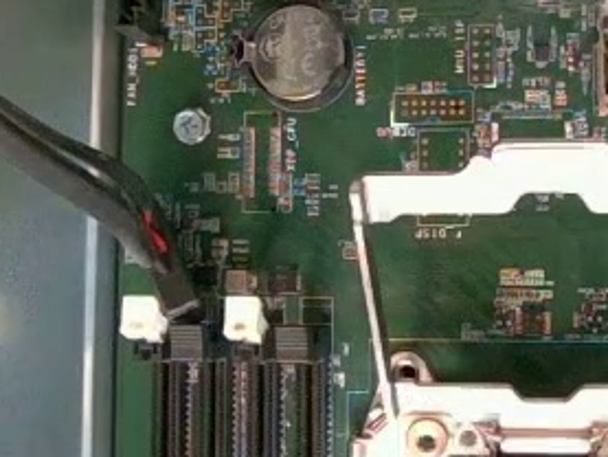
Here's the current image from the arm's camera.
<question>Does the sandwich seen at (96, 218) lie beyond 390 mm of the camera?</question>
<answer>can't see any sandwich</answer>
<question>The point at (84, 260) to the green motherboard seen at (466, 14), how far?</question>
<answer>91 mm</answer>
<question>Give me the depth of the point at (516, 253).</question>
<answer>169 mm</answer>
